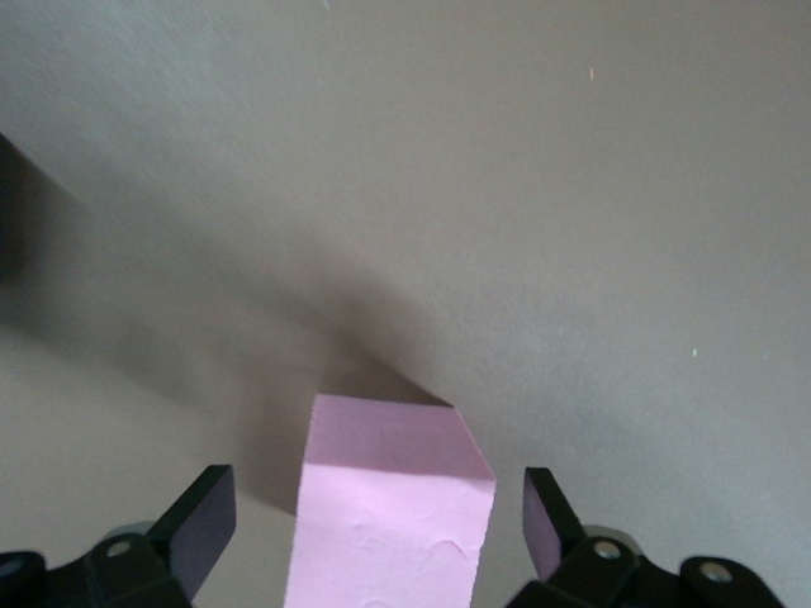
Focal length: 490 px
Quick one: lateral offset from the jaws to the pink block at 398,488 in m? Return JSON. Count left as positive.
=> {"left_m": -0.007}
